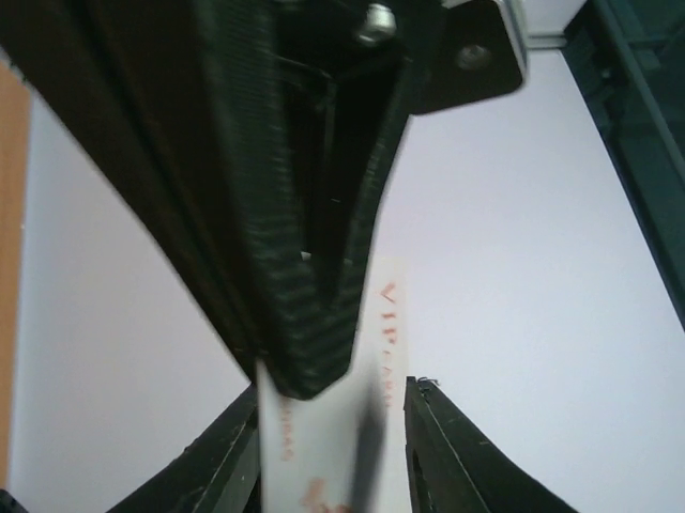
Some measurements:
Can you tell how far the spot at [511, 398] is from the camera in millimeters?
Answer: 589 mm
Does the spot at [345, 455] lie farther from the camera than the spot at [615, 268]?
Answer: no
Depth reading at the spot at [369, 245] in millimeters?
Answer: 82 mm
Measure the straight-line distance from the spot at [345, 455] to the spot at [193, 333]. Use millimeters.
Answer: 519 mm
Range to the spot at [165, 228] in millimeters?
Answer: 63 mm
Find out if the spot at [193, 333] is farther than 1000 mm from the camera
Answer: no
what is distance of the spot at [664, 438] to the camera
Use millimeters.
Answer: 597 mm
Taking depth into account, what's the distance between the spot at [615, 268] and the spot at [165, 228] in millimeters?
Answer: 772 mm
